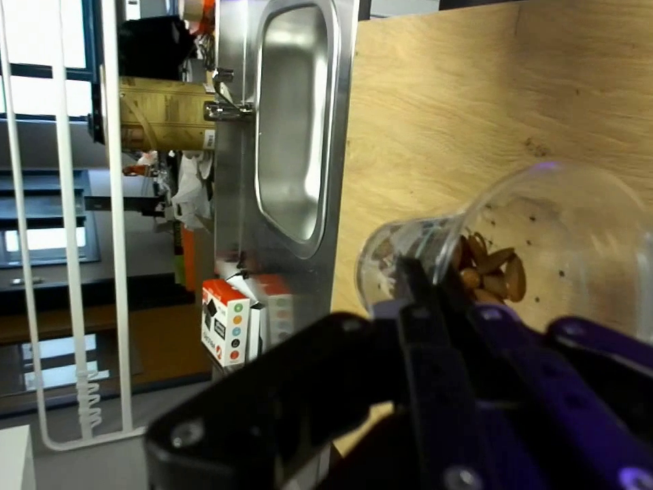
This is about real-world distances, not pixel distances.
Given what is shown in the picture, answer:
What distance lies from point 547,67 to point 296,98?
2.582ft

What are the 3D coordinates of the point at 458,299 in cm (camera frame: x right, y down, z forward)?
(3.7, 1.5, 13.9)

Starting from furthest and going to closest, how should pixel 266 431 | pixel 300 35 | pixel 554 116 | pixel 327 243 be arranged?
1. pixel 300 35
2. pixel 327 243
3. pixel 554 116
4. pixel 266 431

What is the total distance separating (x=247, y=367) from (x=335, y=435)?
0.030 m

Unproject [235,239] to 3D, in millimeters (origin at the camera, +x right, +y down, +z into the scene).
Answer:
(-251, -14, 1367)

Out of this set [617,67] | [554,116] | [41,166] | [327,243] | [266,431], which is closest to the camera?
[266,431]

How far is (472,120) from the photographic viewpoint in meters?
0.479

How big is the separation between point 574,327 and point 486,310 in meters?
0.021

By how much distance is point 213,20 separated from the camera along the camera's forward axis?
1.416 metres

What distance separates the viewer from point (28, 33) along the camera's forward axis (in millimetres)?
4251

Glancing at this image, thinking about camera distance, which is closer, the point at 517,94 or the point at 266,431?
the point at 266,431

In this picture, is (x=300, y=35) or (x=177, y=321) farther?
(x=177, y=321)

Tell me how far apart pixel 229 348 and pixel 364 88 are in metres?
0.794

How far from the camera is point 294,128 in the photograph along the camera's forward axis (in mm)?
1145

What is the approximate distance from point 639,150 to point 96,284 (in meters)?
3.904

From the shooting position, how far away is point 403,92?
574 millimetres

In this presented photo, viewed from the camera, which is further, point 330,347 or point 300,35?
point 300,35

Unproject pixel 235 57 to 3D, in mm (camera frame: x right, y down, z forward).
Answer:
(-220, -452, 1204)

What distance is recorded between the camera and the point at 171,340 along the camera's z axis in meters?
3.595

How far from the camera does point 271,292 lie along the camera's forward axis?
111.7 centimetres

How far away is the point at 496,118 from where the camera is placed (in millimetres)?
453

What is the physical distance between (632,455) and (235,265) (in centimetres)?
135.0

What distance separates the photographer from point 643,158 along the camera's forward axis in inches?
13.33
